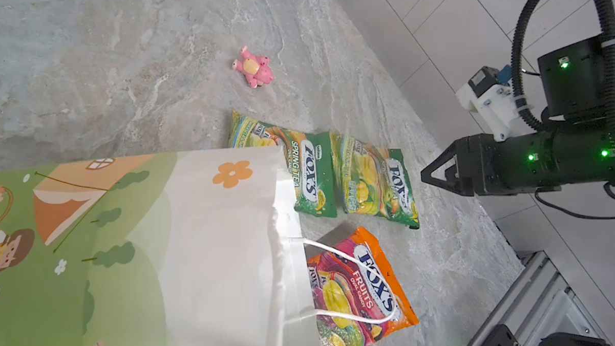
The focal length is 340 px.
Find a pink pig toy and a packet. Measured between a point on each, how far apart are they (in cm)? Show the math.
Pink pig toy: at (254, 66), depth ~ 53.9 cm
Packet: at (305, 147), depth ~ 52.7 cm
Offset across the image ~ 14.4 cm
Depth offset = 53.9 - 52.7 = 1.2 cm
Distance = sqrt(offset across the image**2 + depth offset**2) = sqrt(14.4**2 + 1.2**2) = 14.4 cm
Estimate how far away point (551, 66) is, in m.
0.323
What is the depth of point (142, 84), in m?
0.478
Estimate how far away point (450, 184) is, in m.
0.453
